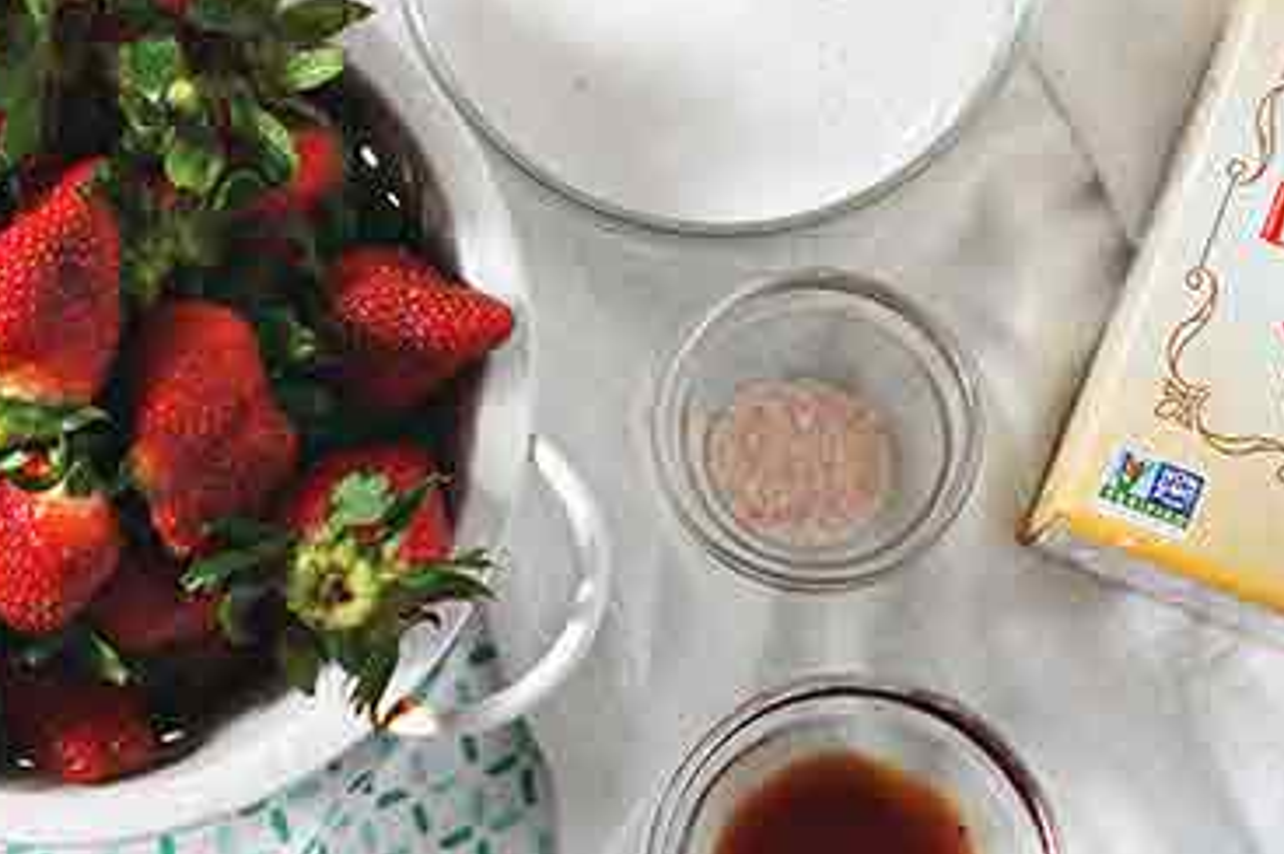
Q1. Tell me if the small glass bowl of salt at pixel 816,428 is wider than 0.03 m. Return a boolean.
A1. True

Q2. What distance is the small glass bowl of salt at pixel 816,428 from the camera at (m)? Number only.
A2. 0.924

